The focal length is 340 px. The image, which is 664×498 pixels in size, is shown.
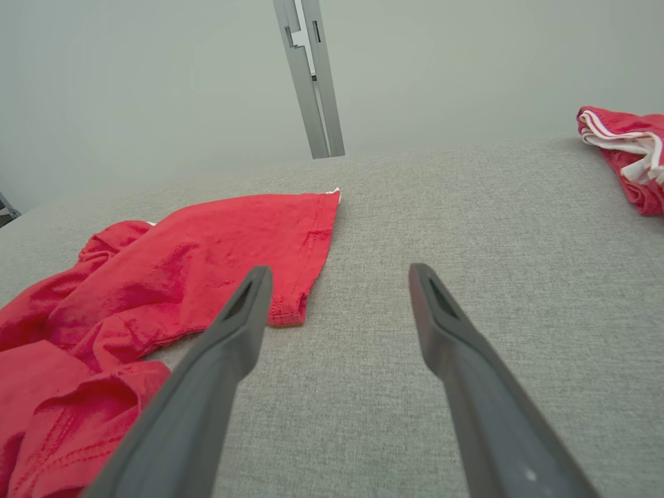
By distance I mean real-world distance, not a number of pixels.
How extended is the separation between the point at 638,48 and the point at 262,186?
68.8 centimetres

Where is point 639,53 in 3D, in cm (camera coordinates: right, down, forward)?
(53.1, -33.8, 56.6)

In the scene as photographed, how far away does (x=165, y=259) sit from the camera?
0.740 ft

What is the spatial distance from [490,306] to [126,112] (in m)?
0.88

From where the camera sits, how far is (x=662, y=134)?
9.99 inches

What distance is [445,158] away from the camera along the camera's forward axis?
0.37 meters

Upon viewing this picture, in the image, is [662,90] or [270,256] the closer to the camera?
[270,256]

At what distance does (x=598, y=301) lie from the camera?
187 millimetres

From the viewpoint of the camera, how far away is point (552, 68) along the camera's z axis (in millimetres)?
602

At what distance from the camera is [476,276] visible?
217mm

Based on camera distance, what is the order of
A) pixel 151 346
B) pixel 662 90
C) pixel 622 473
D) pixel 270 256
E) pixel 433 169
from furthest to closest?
pixel 662 90 > pixel 433 169 > pixel 270 256 > pixel 151 346 > pixel 622 473

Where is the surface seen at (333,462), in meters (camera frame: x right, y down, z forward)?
(0.000, 0.097, 0.154)

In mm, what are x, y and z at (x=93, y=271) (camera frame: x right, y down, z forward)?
(-179, 17, 249)

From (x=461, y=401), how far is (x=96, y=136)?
3.325ft

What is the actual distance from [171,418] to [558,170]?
1.149ft

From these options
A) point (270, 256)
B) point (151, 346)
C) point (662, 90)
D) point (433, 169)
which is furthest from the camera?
point (662, 90)

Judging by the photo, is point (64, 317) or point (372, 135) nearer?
point (64, 317)

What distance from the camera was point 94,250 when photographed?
0.915ft

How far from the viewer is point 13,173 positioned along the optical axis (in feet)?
3.02

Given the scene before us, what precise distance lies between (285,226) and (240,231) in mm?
35

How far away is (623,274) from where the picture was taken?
0.20 meters

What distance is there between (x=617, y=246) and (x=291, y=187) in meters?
0.28
